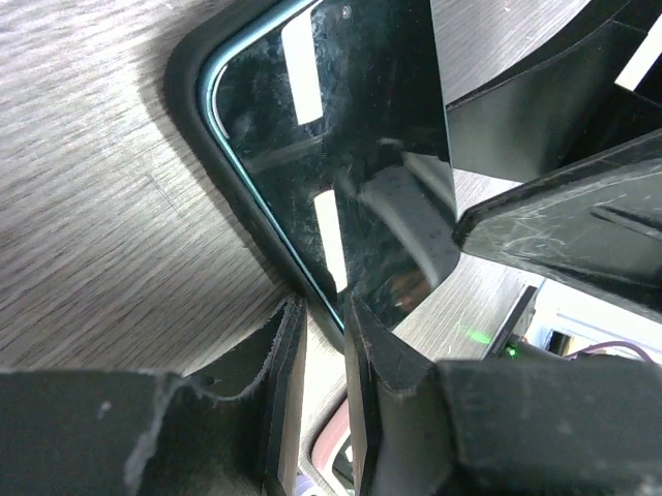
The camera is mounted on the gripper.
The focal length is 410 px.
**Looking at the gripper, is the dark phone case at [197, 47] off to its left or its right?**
left

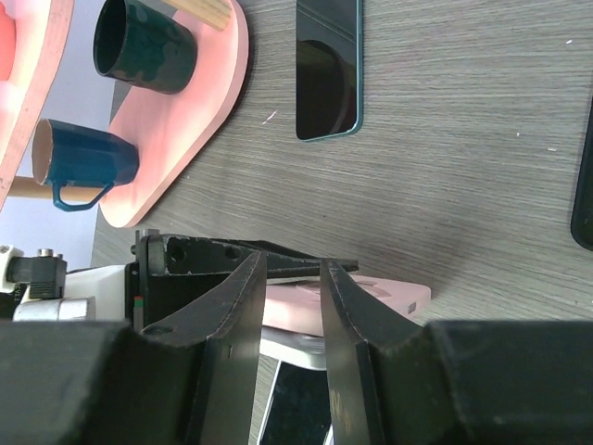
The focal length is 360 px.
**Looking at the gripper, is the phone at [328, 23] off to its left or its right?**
right

